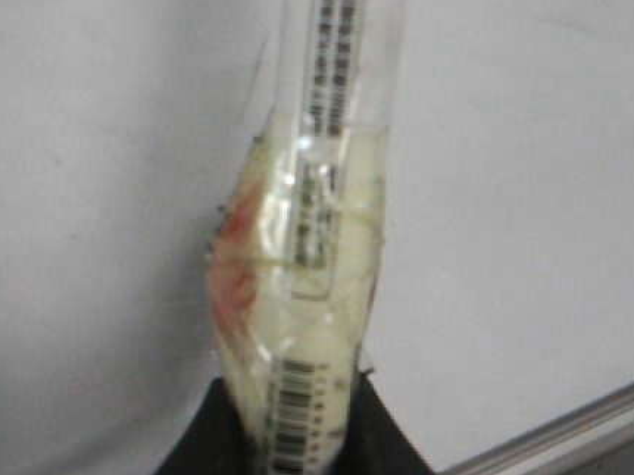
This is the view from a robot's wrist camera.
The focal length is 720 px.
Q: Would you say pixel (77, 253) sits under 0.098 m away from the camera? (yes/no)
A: no
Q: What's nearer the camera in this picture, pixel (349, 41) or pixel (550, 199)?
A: pixel (349, 41)
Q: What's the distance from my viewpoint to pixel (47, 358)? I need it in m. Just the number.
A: 0.144
